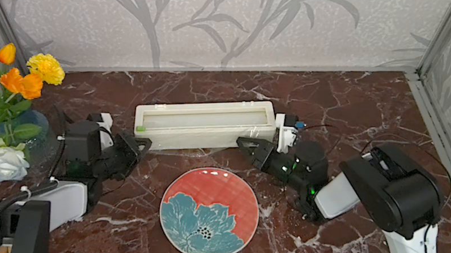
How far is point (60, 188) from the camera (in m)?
0.643
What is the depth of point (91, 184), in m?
0.720
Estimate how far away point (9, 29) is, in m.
1.119
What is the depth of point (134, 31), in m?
1.166
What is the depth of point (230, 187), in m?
0.968
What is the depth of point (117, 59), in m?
1.247
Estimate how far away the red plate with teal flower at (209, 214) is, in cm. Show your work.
Edge pixels: (166, 236), (252, 191)
Physical size ~ 21.7 cm
Apparent size = sqrt((252 - 166)**2 + (236 - 191)**2) = 97 px
Focal length ~ 420 px
Distance from the camera = focal length * physical size / apparent size = 420 * 21.7 / 97 = 94.0 cm
